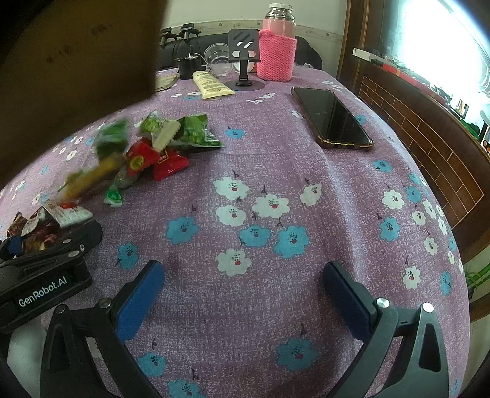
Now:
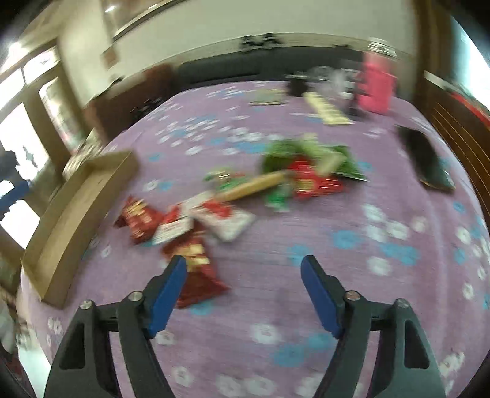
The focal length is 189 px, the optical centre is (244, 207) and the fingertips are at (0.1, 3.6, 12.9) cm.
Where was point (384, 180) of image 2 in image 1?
[259, 145]
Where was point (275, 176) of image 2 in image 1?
[106, 165]
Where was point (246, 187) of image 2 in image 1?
[79, 181]
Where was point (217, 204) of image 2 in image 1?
[61, 204]
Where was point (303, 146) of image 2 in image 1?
[145, 124]
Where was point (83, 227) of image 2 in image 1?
out of view
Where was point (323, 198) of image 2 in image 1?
[167, 181]
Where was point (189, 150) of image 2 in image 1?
[68, 155]
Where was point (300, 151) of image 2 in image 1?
[144, 131]
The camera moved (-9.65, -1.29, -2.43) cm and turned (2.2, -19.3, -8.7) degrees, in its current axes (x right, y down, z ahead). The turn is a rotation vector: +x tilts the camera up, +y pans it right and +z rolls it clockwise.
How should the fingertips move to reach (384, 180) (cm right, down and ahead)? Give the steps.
In image 1: (259, 145)
Lens distortion: too large to triangulate
Depth ~ 18.9 cm
Right of the camera ~ 17.8 cm
Down from the camera ~ -3.4 cm
Offset = (right, down, depth) - fingertips = (17.8, -3.4, 18.9) - (0.1, 3.6, 12.9) = (17.7, -7.0, 6.0) cm
If I closed now, would that point be between the fingertips? no
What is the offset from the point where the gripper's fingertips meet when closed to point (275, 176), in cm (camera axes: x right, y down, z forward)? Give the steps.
In image 1: (106, 165)
Lens distortion: too large to triangulate
Depth ~ 19.0 cm
Right of the camera = (x - centre x) * depth / focal length = (275 - 244) * 19.0 / 189 = 3.1 cm
Down from the camera = (y - centre y) * depth / focal length = (176 - 207) * 19.0 / 189 = -3.1 cm
Offset = (right, down, depth) - fingertips = (3.1, -3.1, 19.0) - (0.1, 3.6, 12.9) = (3.0, -6.7, 6.1) cm
If I closed now, would that point be between the fingertips? no
